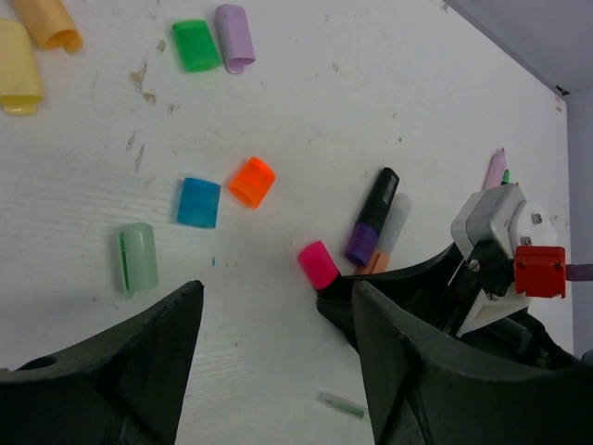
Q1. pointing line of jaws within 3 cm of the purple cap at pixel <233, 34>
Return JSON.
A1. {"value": false}

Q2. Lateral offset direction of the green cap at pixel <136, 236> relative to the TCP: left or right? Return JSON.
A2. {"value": "left"}

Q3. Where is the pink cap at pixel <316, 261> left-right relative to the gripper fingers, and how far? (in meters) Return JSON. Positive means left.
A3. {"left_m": -0.020}

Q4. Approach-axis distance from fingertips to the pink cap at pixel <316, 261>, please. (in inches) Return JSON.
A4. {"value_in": 3.7}

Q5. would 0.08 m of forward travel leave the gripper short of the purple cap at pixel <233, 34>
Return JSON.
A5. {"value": true}

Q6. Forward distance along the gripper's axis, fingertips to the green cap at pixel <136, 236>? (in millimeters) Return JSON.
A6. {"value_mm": 55}

